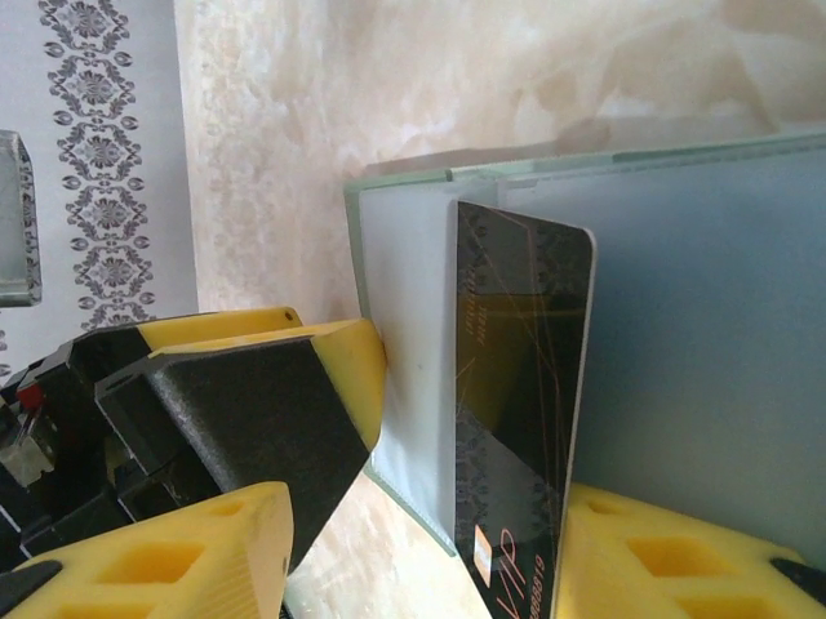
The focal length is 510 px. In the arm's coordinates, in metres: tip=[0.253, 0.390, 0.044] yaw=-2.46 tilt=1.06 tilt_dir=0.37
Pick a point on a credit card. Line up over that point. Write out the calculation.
Credit card: pixel (516, 426)
Going straight down, the gripper lands at: (482, 485)
Error right in the image ≈ 0.010 m
Error up in the image ≈ 0.016 m
Image right, in the arm's axes = (cos(yaw), sin(yaw)) = (cos(-2.46), sin(-2.46)) = (-0.777, -0.630)
Image up, in the arm's axes = (-sin(yaw), cos(yaw)) = (0.630, -0.777)
Move = error right × image right + error up × image up = 0.010 × (-0.777, -0.630) + 0.016 × (0.630, -0.777) = (0.002, -0.019) m
Target = tip + move = (0.253, 0.390) + (0.002, -0.019) = (0.255, 0.371) m
Distance to move = √(0.002² + (-0.019)²) = 0.019 m
Lined up already (within 0.02 m)? 0.019 < 0.02, so yes
